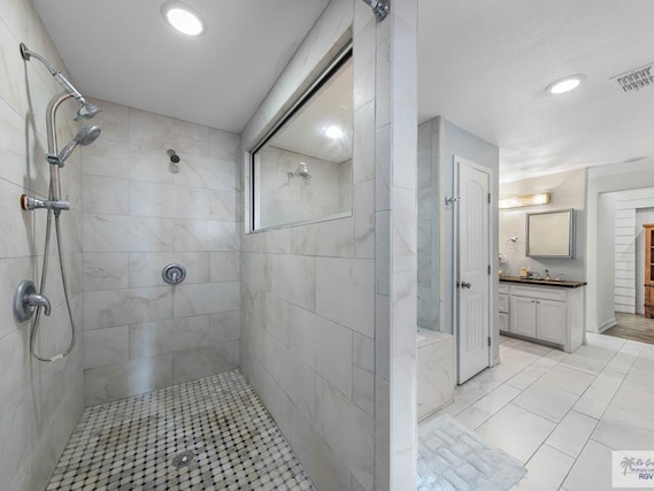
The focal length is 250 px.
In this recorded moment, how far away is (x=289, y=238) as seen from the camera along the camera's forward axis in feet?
5.22

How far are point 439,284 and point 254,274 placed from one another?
1612 millimetres

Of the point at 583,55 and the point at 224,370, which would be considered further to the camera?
the point at 224,370

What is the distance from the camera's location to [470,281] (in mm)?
2454

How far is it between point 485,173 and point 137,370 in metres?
3.76

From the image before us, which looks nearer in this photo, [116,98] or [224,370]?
[116,98]

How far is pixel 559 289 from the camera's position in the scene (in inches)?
123

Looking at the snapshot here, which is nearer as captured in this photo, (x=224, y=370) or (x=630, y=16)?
(x=630, y=16)

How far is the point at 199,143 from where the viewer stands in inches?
94.0

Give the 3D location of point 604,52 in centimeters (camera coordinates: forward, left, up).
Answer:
(143, -159, 110)

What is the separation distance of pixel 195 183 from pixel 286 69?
1.33 meters

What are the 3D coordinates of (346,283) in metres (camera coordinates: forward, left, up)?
(1.09, -0.09, -0.16)

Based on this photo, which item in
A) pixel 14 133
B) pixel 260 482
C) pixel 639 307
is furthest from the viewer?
pixel 639 307

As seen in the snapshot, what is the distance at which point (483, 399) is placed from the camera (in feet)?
6.99

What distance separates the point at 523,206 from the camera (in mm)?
3941

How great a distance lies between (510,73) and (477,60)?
296 mm

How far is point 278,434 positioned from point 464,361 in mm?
1780

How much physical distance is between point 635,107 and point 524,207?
86.2 inches

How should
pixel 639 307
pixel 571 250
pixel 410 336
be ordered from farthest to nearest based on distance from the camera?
1. pixel 639 307
2. pixel 571 250
3. pixel 410 336

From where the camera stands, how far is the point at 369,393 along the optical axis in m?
0.97

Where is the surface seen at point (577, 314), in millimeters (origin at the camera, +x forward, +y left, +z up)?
(3209, -3221, -881)

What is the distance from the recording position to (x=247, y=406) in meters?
2.01

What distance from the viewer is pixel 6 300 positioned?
105 cm
